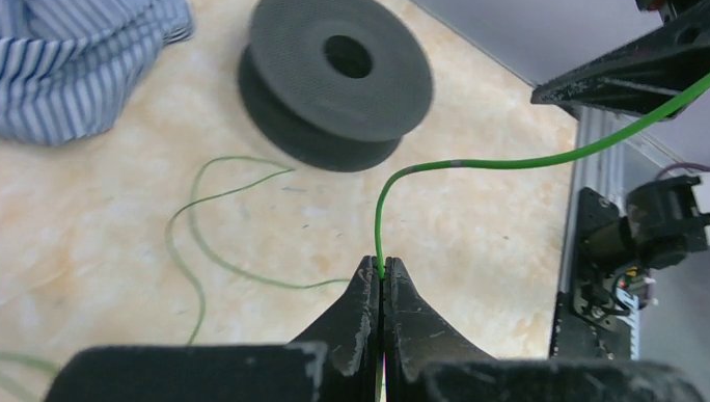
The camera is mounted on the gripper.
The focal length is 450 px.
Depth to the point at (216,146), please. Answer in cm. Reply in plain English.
The camera is separated from the point at (216,146) by 43.5 cm.
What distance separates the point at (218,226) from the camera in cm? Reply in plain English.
From the lens, the point at (218,226) is about 40.3 cm away.
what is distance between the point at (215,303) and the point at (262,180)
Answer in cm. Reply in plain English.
The direct distance between the point at (215,303) and the point at (262,180) works out to 12.5 cm.
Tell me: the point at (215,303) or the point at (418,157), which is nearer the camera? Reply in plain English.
Between the point at (215,303) and the point at (418,157), the one closer to the camera is the point at (215,303).
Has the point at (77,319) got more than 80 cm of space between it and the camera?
No
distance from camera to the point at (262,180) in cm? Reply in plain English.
From the viewpoint of this photo, the point at (262,180) is 43.8 cm away.
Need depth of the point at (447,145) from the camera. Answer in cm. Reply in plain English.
Looking through the camera, the point at (447,145) is about 55.8 cm away.
